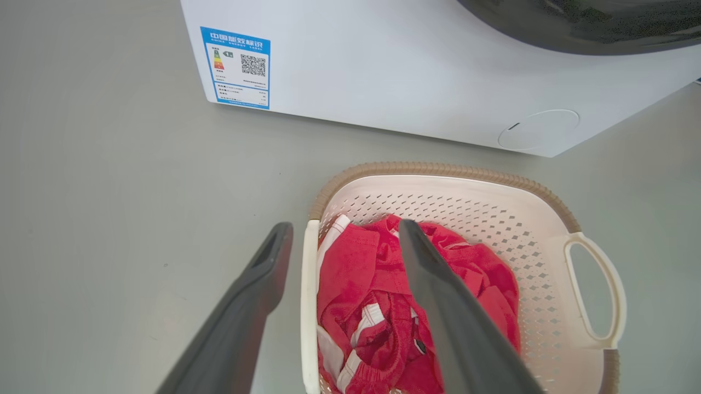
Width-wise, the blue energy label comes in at 6.6 centimetres.
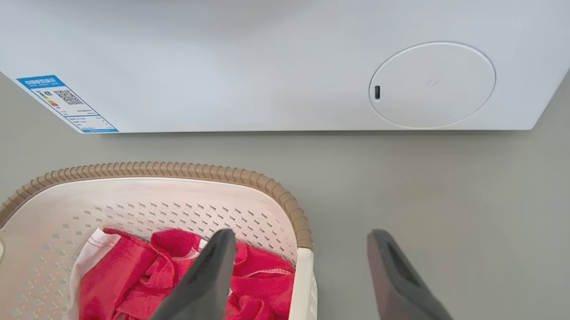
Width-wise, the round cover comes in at 9.9 centimetres.
